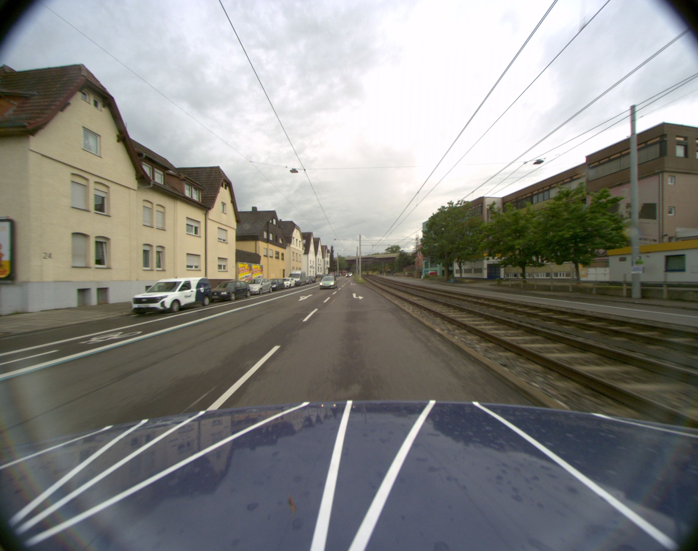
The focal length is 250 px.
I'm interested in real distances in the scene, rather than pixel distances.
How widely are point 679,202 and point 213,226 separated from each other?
4802 centimetres

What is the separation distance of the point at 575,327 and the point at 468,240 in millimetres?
38809

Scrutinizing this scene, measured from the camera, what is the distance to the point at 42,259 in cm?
1166

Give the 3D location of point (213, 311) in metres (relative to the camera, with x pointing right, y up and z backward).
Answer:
(-7.20, -1.74, -12.89)

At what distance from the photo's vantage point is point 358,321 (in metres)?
9.88

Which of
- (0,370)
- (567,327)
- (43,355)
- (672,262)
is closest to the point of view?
(0,370)

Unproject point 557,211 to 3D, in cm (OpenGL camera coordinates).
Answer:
(1657, 532, -1966)

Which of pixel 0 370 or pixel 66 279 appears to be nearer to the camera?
pixel 0 370

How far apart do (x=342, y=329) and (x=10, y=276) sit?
51.2 ft

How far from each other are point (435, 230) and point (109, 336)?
48.8 m

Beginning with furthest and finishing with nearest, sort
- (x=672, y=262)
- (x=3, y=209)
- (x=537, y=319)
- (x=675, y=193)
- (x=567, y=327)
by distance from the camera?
(x=675, y=193), (x=672, y=262), (x=3, y=209), (x=537, y=319), (x=567, y=327)

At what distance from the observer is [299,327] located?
26.9ft

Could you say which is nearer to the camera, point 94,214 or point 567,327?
point 567,327

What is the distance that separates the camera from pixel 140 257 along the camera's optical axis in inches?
671

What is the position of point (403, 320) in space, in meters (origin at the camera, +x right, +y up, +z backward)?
(2.12, -1.67, -9.82)

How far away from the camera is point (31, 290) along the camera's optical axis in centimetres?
1123

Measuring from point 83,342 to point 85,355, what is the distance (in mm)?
1896

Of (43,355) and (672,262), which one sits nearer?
(43,355)

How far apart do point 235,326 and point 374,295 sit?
1451 cm

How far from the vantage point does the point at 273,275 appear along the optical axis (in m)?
41.1

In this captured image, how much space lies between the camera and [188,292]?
519 inches

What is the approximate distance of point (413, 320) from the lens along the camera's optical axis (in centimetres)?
930

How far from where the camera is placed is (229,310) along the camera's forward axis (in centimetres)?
1291
